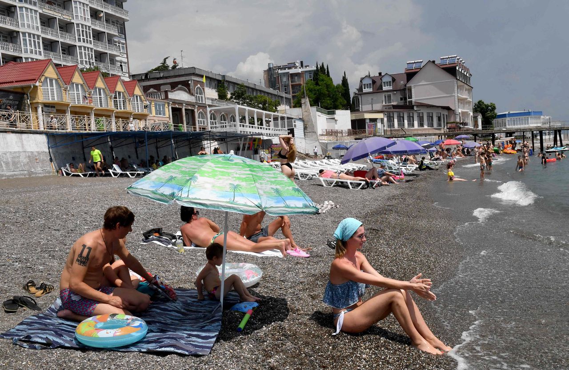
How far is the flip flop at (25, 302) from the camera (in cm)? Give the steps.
Endpoints: (13, 297), (41, 308)
Real span: about 33.6 cm
Span in the image = sqrt((41 - 13)^2 + (308 - 297)^2) = 30 px
Focal length: about 440 px
Distance = focal length * real span / span in the image = 440 * 33.6 / 30 = 492.8 cm
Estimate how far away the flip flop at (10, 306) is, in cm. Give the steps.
Endpoints: (2, 305), (19, 305)
Real span: about 18.8 cm
Span in the image = 19 - 2 = 17 px
Distance = focal length * real span / span in the image = 440 * 18.8 / 17 = 486.6 cm
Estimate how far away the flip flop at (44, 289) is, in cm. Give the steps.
Endpoints: (34, 295), (53, 286)
Real span: about 26.9 cm
Span in the image = sqrt((53 - 34)^2 + (295 - 286)^2) = 21 px
Distance = focal length * real span / span in the image = 440 * 26.9 / 21 = 563.6 cm
